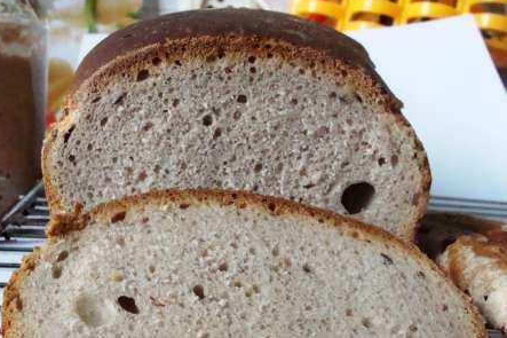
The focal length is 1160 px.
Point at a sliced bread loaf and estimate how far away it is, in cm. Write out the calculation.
Location: (229, 273)
Endpoints: (20, 269), (466, 297)
Span in pixels = sqrt((466 - 20)^2 + (297 - 269)^2) = 447 px
Physical span ≈ 12.1 cm
Distance from the camera = focal length * physical span / span in pixels = 1160 * 12.1 / 447 = 31.4 cm
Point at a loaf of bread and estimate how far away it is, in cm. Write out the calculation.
Location: (238, 119)
Endpoints: (66, 102), (420, 143)
Span in pixels = sqrt((420 - 66)^2 + (143 - 102)^2) = 356 px
Physical span ≈ 11.2 cm
Distance from the camera = focal length * physical span / span in pixels = 1160 * 11.2 / 356 = 36.5 cm
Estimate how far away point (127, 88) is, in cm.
36.2
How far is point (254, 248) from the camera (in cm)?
32.1
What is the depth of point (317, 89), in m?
0.360
